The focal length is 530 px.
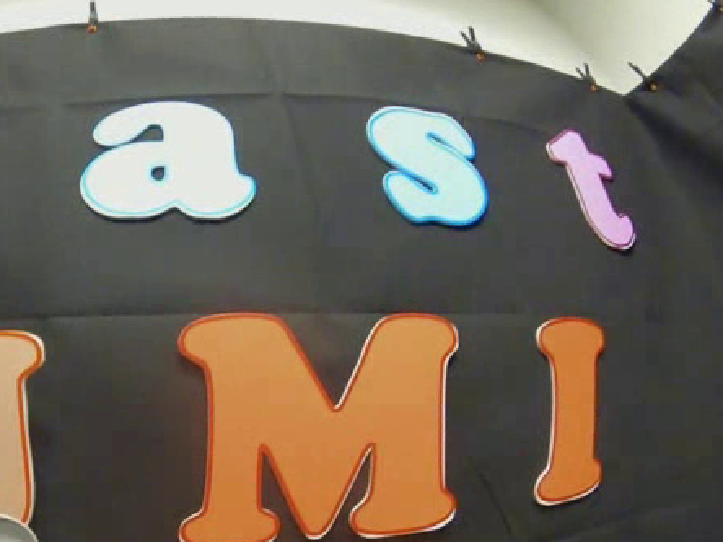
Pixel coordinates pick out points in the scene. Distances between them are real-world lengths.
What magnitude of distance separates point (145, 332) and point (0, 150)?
457 millimetres

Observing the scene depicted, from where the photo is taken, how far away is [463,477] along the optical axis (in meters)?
0.700

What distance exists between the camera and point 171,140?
30.92 inches

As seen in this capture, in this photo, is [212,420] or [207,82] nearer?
[212,420]

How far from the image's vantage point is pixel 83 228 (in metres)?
0.672

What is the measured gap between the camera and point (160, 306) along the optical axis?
0.643 meters

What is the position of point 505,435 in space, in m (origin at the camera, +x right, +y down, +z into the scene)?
(0.238, 0.255, 0.747)

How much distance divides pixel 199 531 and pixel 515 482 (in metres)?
0.484

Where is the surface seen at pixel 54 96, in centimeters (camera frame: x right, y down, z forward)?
(-49.5, -38.4, 77.6)

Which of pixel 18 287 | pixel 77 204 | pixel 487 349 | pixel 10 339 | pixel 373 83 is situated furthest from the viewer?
pixel 373 83

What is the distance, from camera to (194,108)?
0.831m

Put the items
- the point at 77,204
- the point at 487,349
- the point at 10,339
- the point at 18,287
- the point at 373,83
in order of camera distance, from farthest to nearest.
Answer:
1. the point at 373,83
2. the point at 487,349
3. the point at 77,204
4. the point at 18,287
5. the point at 10,339

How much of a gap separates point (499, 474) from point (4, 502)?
70.7 cm

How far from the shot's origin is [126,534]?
52.1 centimetres

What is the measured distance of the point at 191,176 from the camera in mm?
760

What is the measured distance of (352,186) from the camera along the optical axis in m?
0.827

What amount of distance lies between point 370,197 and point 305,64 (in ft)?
1.147

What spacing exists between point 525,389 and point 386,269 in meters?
0.302

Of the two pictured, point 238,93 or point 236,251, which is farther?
point 238,93

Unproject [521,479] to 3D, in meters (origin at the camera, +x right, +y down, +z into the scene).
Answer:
(0.281, 0.329, 0.738)

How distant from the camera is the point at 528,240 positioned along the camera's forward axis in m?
0.903

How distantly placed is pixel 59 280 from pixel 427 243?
0.551m

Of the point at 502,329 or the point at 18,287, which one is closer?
the point at 18,287
